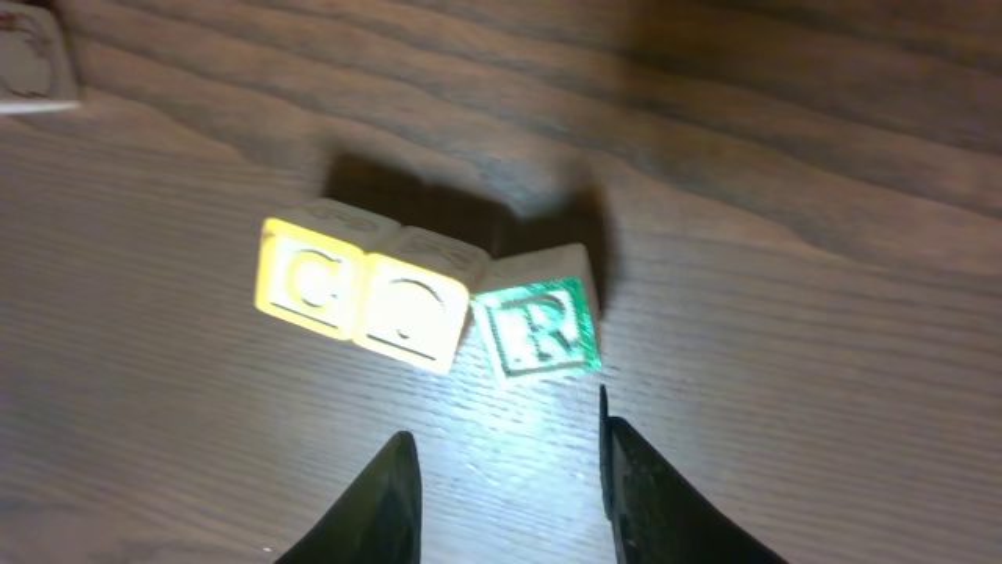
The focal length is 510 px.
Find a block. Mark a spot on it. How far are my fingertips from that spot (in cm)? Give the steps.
Where the fingertips would meet: at (495, 466), depth ≈ 9.5 cm
Block: at (318, 237), depth ≈ 13.9 cm
Ahead = object depth − fingertip depth = 13.9 − 9.5 = 4.4 cm
Right of the fingertips ≈ -4.8 cm
Down from the fingertips ≈ -4.6 cm
Distance = √(ahead² + right² + down²) = √(4.4² + (-4.8)² + (-4.6)²) = 8.0 cm
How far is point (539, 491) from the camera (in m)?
0.190
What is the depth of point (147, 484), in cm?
23.1
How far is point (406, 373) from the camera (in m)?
0.184
